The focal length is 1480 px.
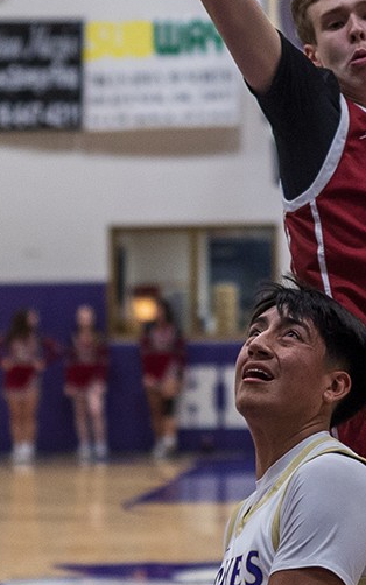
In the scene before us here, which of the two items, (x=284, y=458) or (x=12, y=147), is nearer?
(x=284, y=458)

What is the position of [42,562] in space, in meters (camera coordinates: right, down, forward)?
(-0.84, 1.62, 8.91)

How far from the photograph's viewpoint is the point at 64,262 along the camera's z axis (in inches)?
726

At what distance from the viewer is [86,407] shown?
18230 mm

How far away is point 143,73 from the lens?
59.9 ft

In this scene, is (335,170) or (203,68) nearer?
(335,170)

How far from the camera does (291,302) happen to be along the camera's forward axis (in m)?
2.40

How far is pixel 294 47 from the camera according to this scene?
105 inches

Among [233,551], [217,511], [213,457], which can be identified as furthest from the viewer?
[213,457]

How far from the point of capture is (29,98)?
1838 cm

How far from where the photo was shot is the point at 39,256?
1849cm

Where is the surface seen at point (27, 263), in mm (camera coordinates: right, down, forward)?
(-1940, -357, 18498)

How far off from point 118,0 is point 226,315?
4.16 metres

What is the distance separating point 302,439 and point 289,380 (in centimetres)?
11

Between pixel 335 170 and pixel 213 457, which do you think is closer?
pixel 335 170

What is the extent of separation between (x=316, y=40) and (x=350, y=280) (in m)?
0.54

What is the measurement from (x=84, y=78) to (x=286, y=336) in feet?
53.4

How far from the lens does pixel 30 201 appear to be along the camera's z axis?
60.8 ft

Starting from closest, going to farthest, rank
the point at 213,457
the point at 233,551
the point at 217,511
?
the point at 233,551 → the point at 217,511 → the point at 213,457

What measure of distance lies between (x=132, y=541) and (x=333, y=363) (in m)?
7.62

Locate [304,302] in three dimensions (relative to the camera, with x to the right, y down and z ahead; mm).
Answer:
(198, 16, 2403)

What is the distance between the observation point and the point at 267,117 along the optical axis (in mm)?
2783

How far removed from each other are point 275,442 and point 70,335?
1604cm
